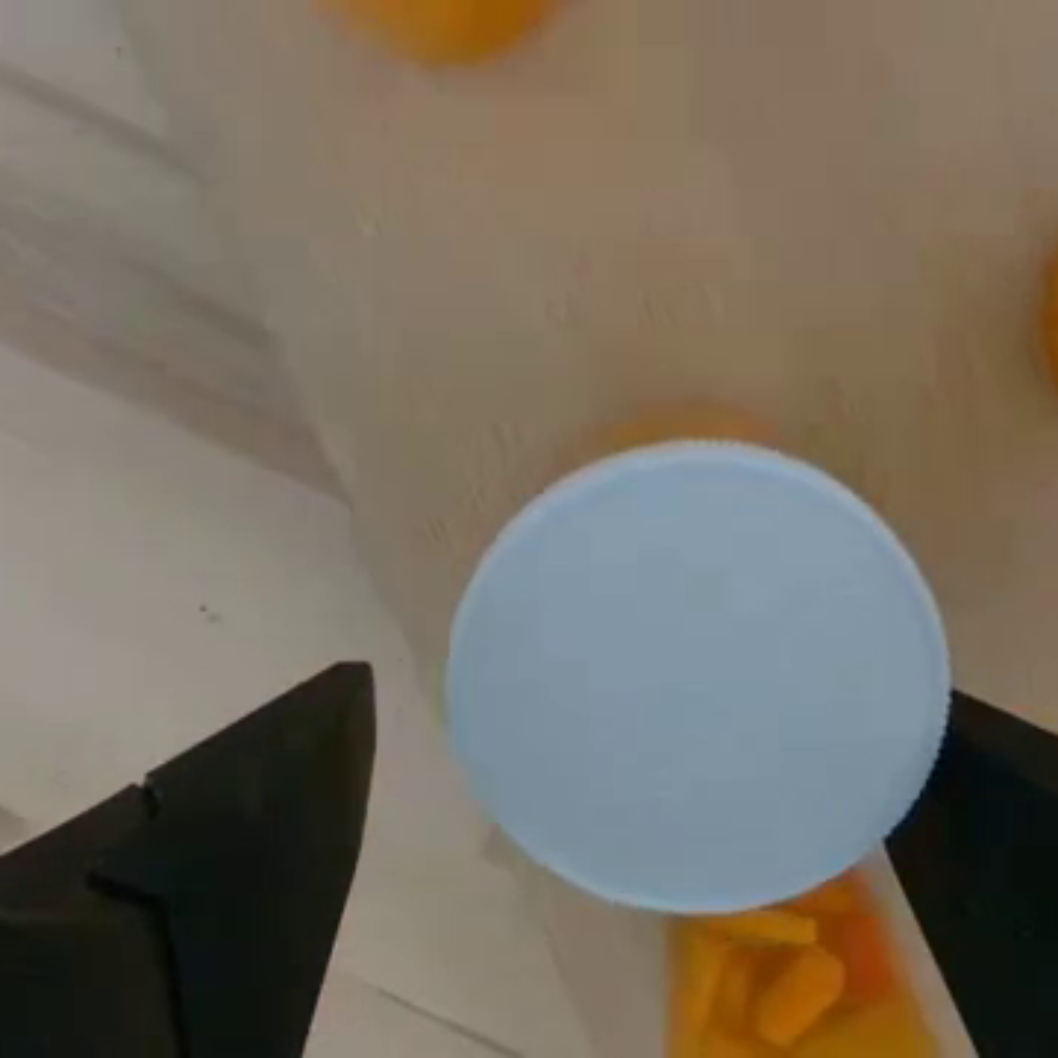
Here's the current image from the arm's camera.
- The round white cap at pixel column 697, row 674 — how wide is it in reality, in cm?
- Approximately 4.3 centimetres
